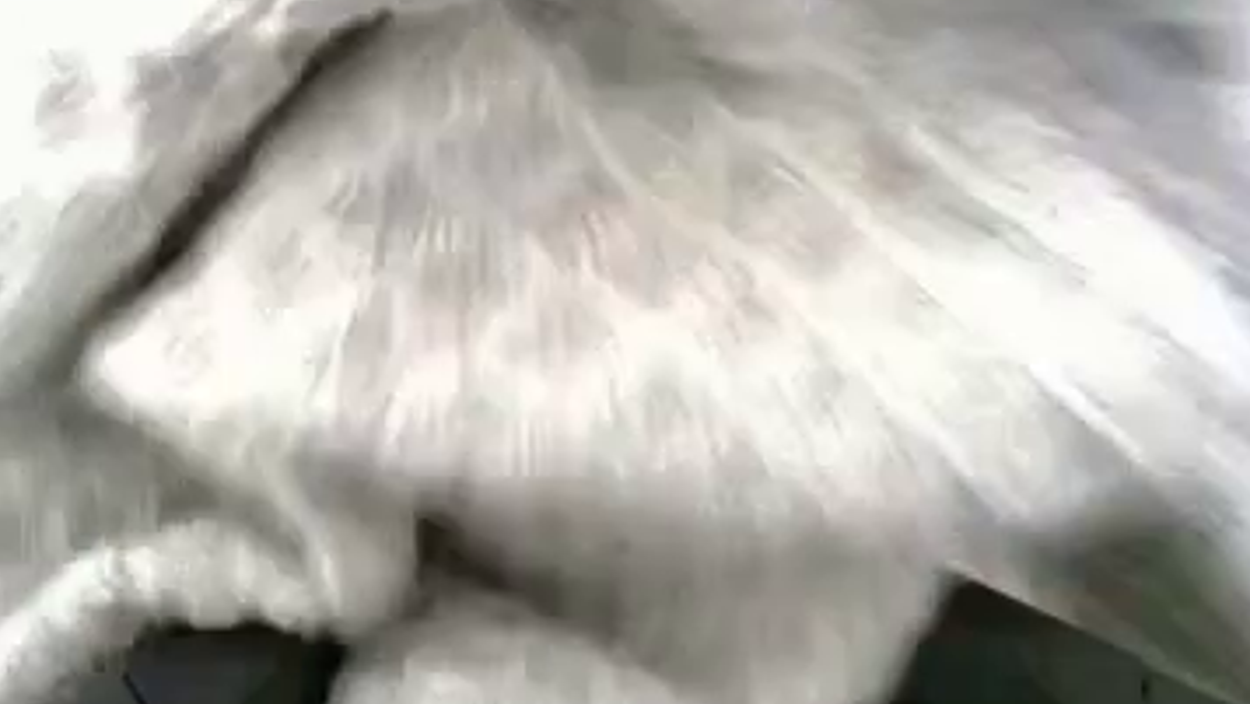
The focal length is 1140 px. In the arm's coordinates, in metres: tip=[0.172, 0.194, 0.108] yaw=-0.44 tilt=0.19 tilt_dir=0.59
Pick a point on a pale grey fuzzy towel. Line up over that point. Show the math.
Pale grey fuzzy towel: pixel (540, 380)
Going straight down, the gripper lands at: (584, 586)
Error right in the picture ~ -0.009 m
Error up in the picture ~ 0.026 m
Picture right, in the arm's axes = (cos(yaw), sin(yaw)) = (cos(-0.44), sin(-0.44)) = (0.905, -0.426)
Picture up, in the arm's axes = (-sin(yaw), cos(yaw)) = (0.426, 0.905)
Move = error right * picture right + error up * picture up = -0.009 * (0.905, -0.426) + 0.026 * (0.426, 0.905) = (0.003, 0.027) m
Goal = tip + move = (0.172, 0.194) + (0.003, 0.027) = (0.175, 0.221) m
Distance to move = sqrt(0.003**2 + 0.027**2) = 0.027 m
Lined up before the move (within 0.02 m)? 0.027 >= 0.02, so no
